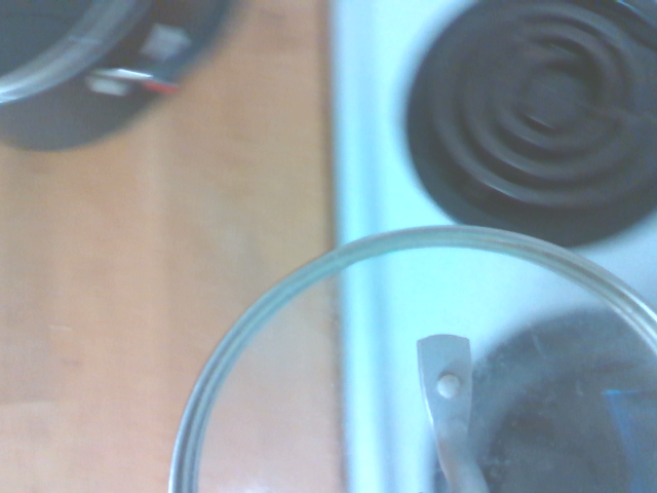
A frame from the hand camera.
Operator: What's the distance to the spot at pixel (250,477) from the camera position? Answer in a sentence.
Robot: I'd estimate 34.3cm.
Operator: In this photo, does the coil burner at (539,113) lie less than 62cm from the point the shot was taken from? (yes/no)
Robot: yes
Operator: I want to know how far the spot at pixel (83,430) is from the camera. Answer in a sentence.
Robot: It's about 35.7cm away.
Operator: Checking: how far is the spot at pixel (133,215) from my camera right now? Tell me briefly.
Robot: Depth: 37.5cm.
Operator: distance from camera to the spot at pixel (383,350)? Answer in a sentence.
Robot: That's 35.5cm.
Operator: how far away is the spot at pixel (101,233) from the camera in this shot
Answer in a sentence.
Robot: The spot at pixel (101,233) sits about 37.4cm away.
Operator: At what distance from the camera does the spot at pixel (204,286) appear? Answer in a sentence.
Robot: It's roughly 36.5cm from the lens.
